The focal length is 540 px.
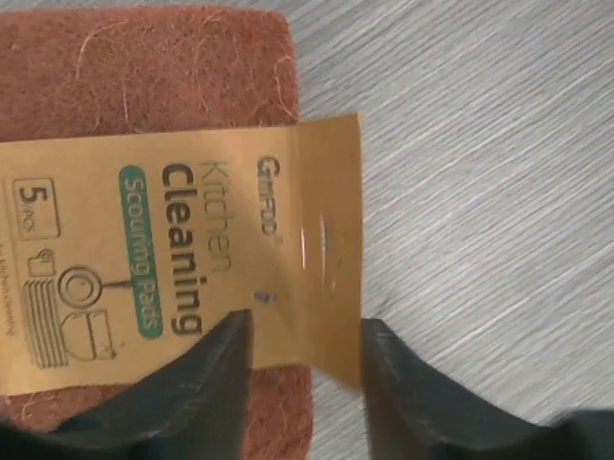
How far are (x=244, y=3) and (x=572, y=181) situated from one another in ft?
0.51

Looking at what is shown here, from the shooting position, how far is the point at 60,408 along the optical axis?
16.2 centimetres

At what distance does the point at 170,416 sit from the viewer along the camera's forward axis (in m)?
0.07

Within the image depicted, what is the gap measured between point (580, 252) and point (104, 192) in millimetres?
197

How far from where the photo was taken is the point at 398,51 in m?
0.22

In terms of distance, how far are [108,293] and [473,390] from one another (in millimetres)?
162

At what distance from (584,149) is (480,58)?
61 millimetres

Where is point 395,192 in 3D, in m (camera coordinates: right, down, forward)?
(0.037, -0.016, 0.225)

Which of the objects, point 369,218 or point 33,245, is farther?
point 369,218

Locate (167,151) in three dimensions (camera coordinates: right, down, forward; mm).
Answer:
(-41, -23, 160)

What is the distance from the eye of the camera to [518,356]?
0.24 meters

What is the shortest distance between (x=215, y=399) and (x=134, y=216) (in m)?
0.08

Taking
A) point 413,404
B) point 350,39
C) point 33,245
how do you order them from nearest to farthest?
point 413,404, point 33,245, point 350,39

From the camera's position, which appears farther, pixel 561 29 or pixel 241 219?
pixel 561 29

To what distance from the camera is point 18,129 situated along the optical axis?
0.16 meters

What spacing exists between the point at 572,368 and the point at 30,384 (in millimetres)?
220

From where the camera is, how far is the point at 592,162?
23.3 centimetres

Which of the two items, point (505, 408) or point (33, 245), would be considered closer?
point (33, 245)

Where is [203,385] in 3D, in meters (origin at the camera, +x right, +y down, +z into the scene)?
(-0.018, 0.027, 0.091)

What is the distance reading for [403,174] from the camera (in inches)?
8.86

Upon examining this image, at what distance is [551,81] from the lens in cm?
22.9

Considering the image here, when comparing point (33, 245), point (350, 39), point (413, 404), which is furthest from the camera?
point (350, 39)

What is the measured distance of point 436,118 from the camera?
8.85 inches
